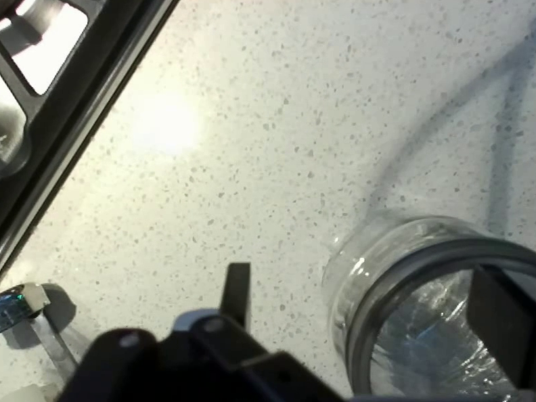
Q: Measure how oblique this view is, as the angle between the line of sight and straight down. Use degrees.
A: about 5 deg
